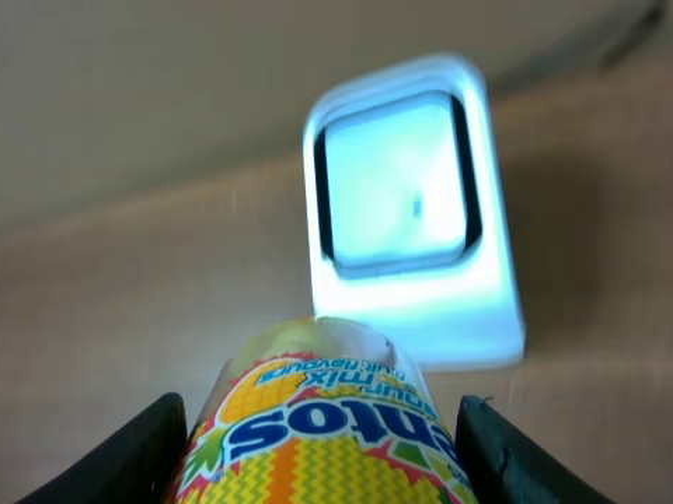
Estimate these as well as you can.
The depth of the spot at (133, 374) is 32.9cm.
Out of the spot at (317, 284) and the spot at (596, 168), the one further from the camera is the spot at (596, 168).
The spot at (227, 132) and the spot at (661, 58) differ in depth, and the closer of them is the spot at (661, 58).
The z-distance from the camera to the spot at (204, 363) is 30.4cm.
From the lens, the spot at (131, 59) is about 31.4cm away.
